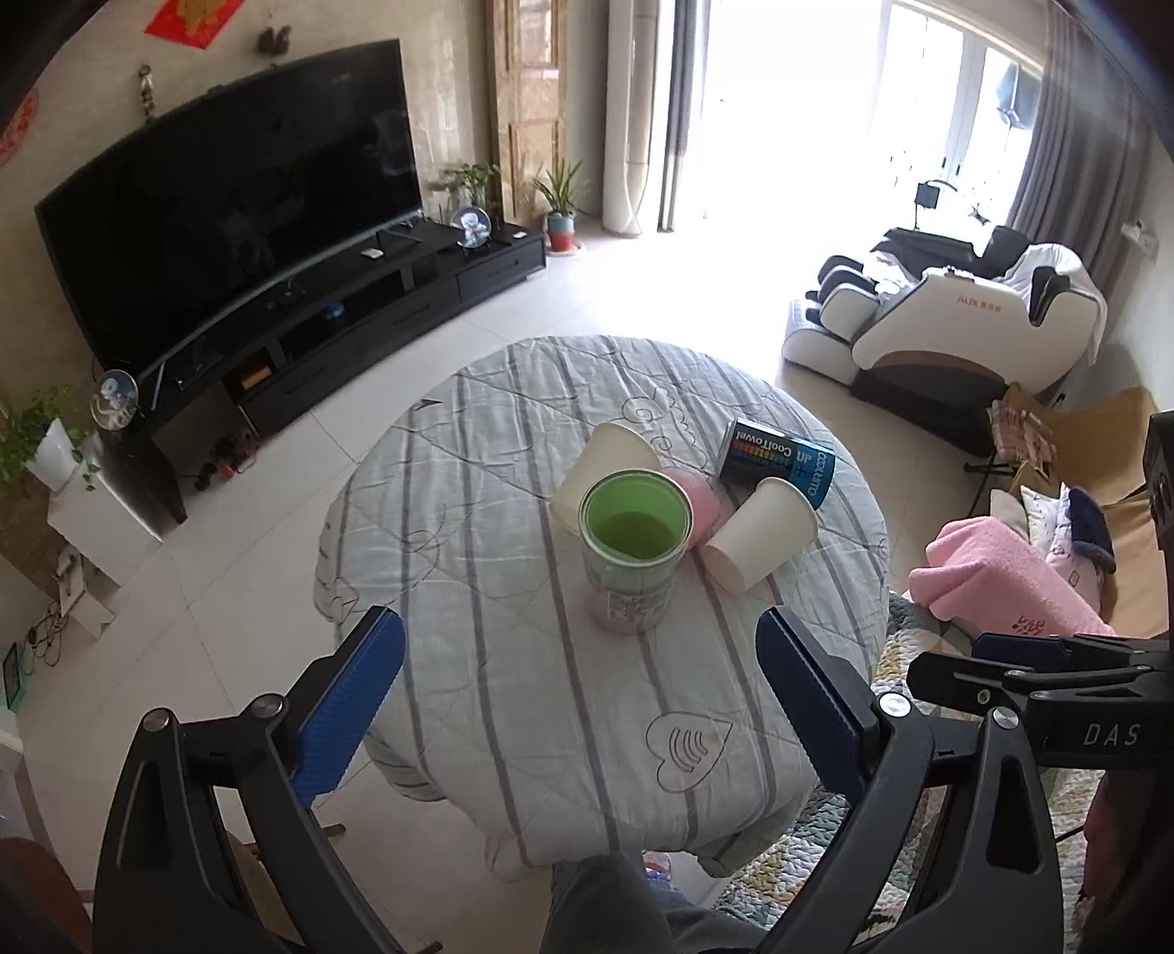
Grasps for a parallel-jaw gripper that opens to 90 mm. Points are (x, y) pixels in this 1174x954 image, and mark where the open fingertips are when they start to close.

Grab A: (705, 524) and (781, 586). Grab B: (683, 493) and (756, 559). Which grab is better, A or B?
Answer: A

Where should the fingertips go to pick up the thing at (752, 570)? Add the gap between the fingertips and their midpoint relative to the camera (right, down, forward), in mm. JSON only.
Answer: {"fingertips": [[722, 506], [795, 574]], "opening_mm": 89, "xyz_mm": [155, 48, 363]}

